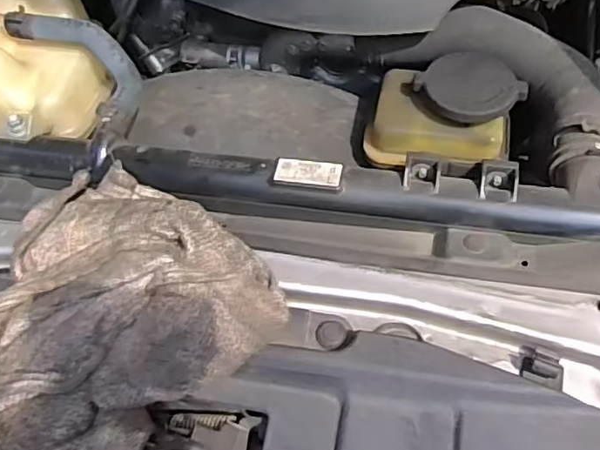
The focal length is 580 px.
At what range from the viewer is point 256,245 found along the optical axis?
0.38m

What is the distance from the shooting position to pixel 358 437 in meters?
0.32

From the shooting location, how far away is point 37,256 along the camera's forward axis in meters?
0.38

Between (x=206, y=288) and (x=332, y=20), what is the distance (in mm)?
249

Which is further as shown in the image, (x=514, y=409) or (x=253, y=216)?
(x=253, y=216)

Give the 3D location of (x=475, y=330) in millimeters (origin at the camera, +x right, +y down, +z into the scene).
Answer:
(106, 63, 340)

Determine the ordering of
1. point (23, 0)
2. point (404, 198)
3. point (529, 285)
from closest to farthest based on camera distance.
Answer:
point (529, 285) < point (404, 198) < point (23, 0)

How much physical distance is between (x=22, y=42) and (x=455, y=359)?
1.398 feet

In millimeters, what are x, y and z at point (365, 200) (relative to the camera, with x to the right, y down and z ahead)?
(45, -16, 385)

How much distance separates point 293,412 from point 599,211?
22.9cm

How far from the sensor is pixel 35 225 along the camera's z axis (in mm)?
382

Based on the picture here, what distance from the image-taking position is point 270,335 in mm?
349

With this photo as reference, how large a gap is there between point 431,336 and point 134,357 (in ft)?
0.56

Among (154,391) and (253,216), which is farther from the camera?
(253,216)

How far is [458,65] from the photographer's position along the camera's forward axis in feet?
1.36

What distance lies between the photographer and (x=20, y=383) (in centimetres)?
33.1

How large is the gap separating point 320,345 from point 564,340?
0.468 feet

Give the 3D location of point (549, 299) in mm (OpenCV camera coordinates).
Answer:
(151, 45, 338)

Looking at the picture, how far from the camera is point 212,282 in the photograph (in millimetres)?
342

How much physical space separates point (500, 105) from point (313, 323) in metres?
0.20

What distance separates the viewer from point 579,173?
36.8 centimetres

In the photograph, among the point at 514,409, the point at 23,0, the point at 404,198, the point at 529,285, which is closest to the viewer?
the point at 514,409

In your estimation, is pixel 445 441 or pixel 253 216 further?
pixel 253 216
